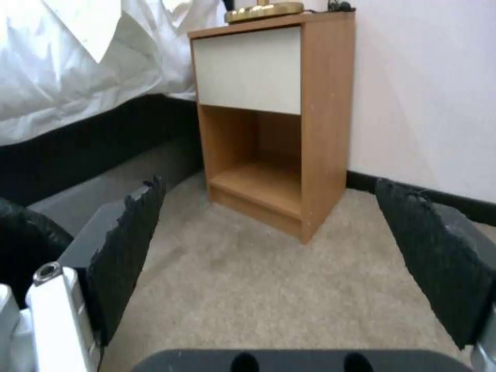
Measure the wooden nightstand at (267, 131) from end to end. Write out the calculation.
Actual size ~ 49.0 cm
Edge pixels: (201, 140), (349, 122)
Size in the image = sqrt((349 - 201)**2 + (140 - 122)**2) = 149 px
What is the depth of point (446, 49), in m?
0.659
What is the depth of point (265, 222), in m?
0.802
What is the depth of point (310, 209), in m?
0.696
